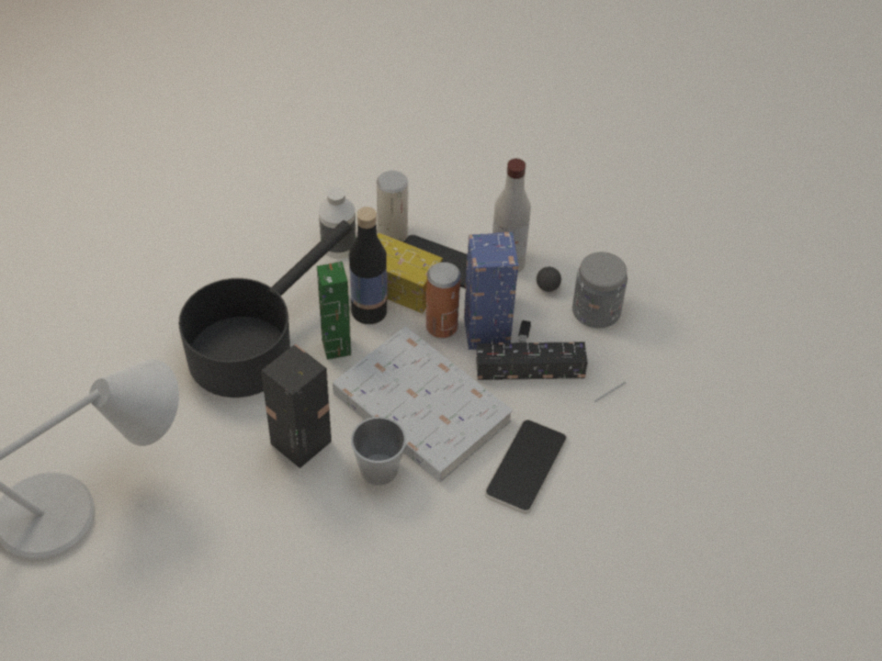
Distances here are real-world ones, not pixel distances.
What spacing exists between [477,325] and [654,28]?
908mm

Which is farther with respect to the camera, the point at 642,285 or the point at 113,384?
the point at 642,285

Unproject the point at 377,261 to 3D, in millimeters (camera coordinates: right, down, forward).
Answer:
(-100, -108, 2124)

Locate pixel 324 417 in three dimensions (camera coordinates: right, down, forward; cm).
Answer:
(-17.2, 12.9, 202.1)

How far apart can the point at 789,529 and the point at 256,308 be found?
2.952 ft

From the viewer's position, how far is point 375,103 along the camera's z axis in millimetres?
2572

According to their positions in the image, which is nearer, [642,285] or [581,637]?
[581,637]

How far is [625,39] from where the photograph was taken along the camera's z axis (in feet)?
8.881

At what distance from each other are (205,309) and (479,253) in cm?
45.9

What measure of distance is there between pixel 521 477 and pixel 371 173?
0.694 m

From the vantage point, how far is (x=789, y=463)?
6.827 feet

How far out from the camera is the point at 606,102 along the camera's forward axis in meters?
2.589

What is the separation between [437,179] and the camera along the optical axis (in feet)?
8.032

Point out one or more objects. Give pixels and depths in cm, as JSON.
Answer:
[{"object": "bottle", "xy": [514, 208], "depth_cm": 219.0}, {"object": "jar", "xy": [600, 290], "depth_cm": 216.4}]

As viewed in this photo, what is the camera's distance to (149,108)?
254.8 cm

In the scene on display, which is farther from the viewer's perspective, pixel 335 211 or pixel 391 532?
pixel 335 211

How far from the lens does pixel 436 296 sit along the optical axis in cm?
213.4

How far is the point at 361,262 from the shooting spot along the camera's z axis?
2.121 meters
